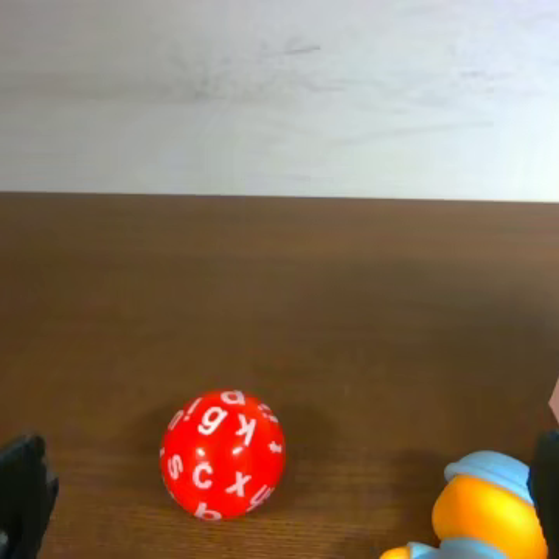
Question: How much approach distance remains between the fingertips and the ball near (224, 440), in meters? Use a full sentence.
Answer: The forward offset of the ball near (224, 440) from the gripper's fingertips along the gripper's axis is 0.11 m.

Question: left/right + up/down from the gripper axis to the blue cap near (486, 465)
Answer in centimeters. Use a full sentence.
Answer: The in-plane displacement from the gripper axis to the blue cap near (486, 465) amounts to 9 cm to the right and 11 cm down.

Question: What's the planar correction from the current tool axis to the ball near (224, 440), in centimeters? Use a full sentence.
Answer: Aligning the claw with the ball near (224, 440) in the gripper frame takes 3 cm to the left and 10 cm down.

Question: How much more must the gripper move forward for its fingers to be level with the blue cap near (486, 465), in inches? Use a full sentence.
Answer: Projected onto the approach axis, the distance from the fingertips to the blue cap near (486, 465) comes to 4 in.

